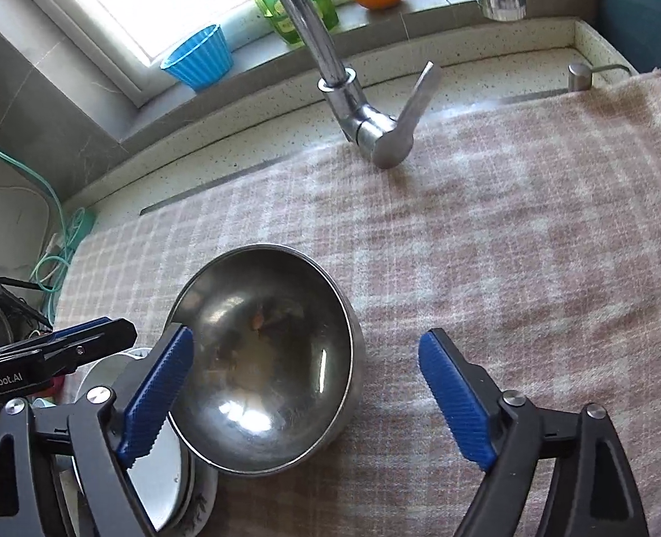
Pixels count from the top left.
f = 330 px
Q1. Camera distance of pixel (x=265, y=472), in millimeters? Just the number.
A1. 151

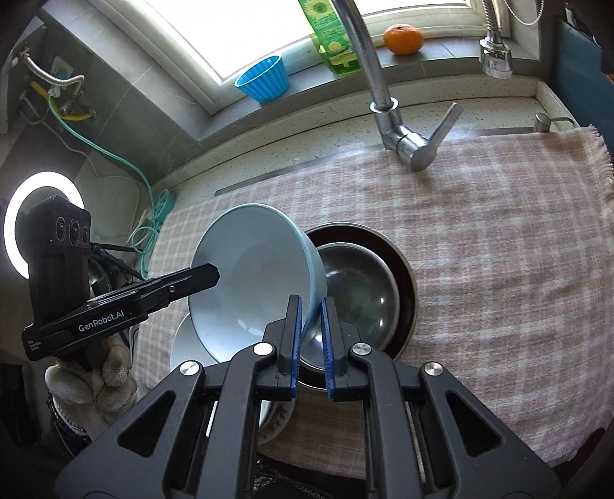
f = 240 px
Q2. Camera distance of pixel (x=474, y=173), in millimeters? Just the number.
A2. 231

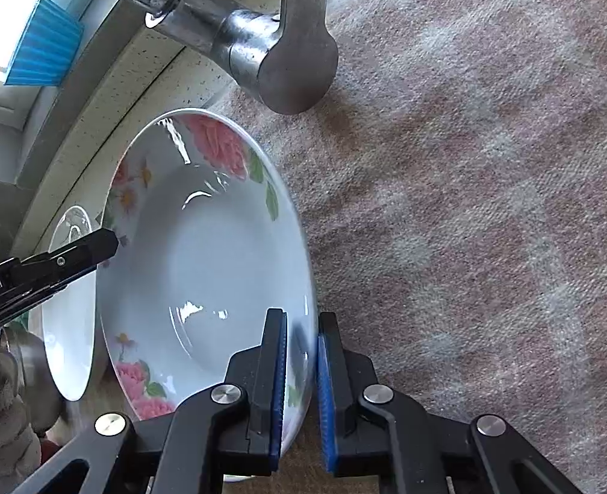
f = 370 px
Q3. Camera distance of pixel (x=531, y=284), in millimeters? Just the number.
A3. 111

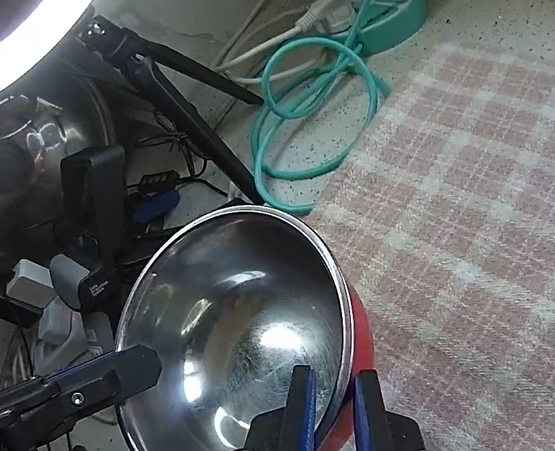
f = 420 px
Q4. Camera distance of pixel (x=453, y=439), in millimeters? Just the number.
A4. 169

